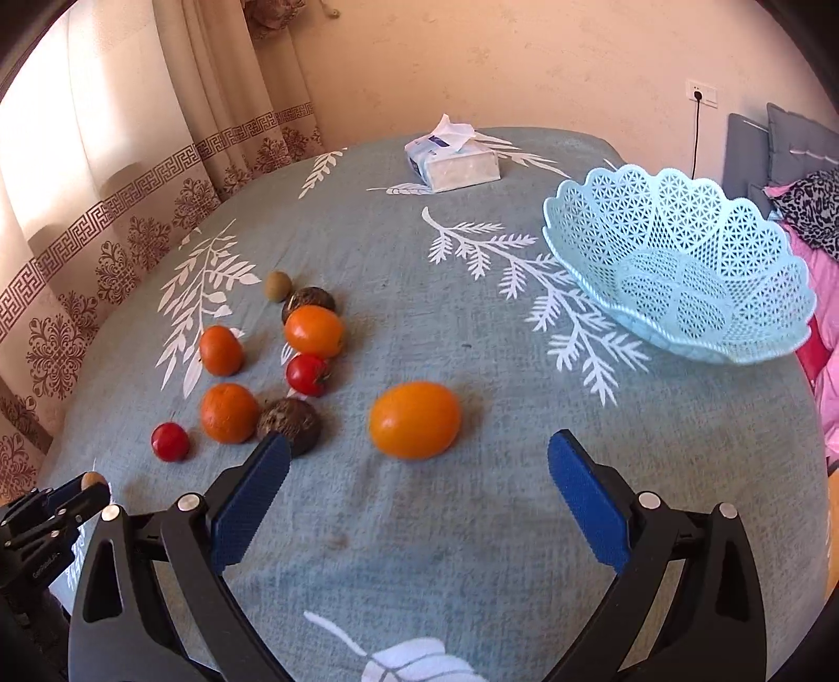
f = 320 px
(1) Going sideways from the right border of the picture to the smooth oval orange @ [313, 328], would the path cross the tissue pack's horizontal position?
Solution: Yes.
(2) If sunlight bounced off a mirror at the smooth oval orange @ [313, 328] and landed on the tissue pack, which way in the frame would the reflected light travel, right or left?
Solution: Right.
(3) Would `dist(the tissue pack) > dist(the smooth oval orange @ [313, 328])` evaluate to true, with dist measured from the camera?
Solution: Yes.
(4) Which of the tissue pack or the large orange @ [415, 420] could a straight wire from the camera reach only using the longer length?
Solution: The tissue pack.
